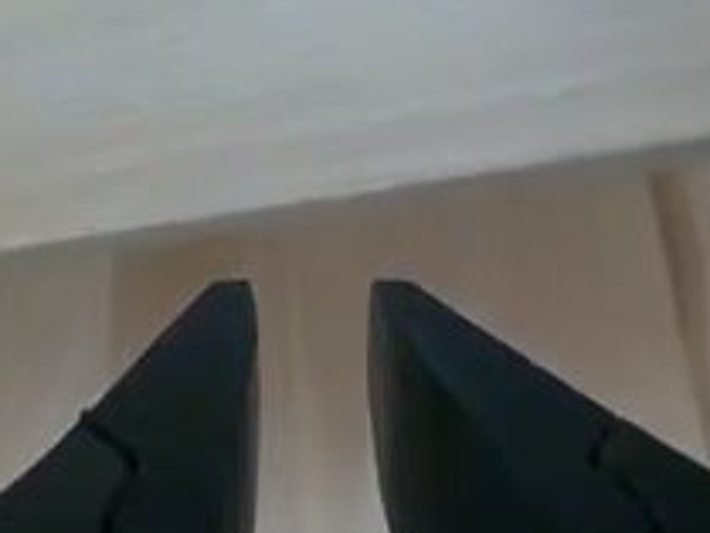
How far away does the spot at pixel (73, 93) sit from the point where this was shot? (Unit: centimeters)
24.5
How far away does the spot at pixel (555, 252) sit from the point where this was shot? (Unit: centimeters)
35.8
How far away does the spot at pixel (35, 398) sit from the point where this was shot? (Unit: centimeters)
38.5
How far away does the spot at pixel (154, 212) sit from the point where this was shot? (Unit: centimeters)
22.9
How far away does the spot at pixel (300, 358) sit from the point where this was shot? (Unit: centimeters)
36.7
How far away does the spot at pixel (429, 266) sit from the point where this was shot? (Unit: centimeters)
36.7
